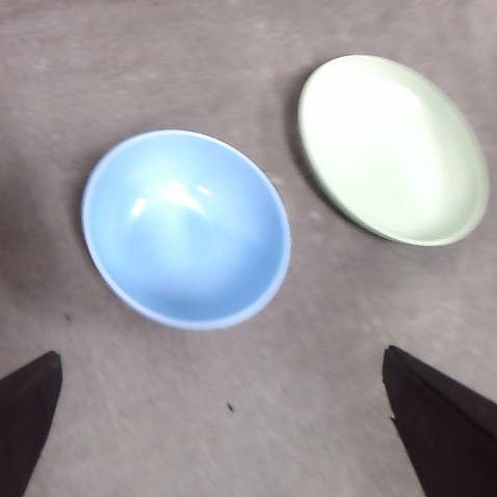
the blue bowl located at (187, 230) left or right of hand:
Left
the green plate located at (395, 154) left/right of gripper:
Right
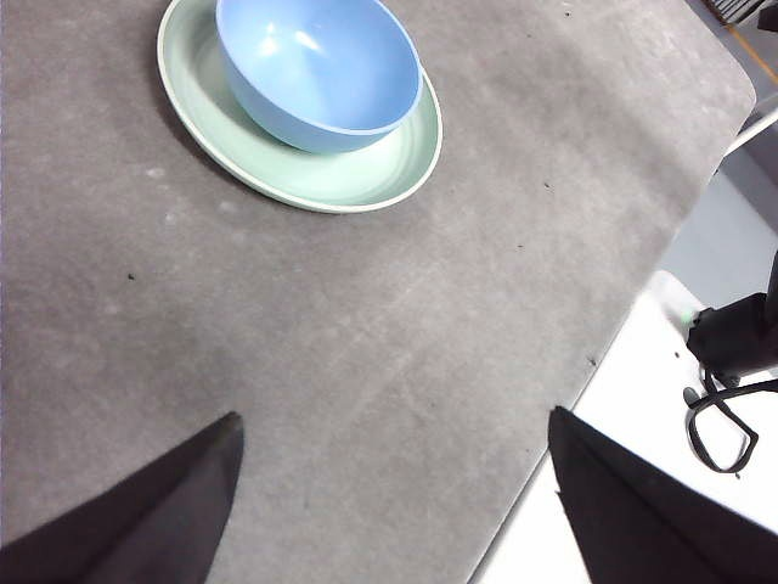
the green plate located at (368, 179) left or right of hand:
Left
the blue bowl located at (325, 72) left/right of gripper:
Left
